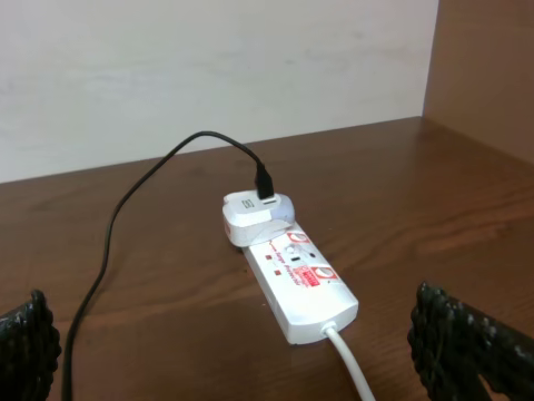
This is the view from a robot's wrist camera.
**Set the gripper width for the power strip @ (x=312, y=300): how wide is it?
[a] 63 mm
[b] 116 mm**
a

